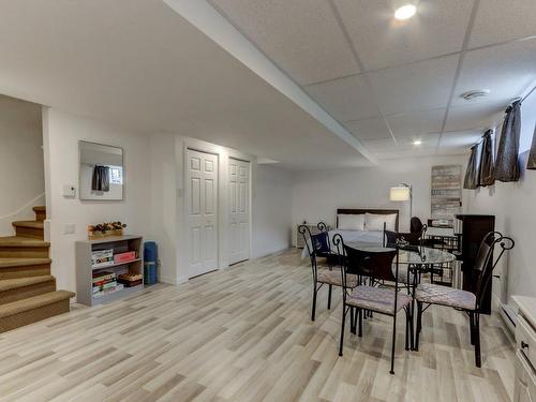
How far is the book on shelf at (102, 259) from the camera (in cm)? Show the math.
Edges: (91, 257), (113, 257)
Actual size ≈ 28.2 cm
Size in pixels = 113 - 91 = 22 px
Focal length ≈ 270 px
Distance = focal length × actual size / size in pixels = 270 × 28.2 / 22 = 346.1 cm
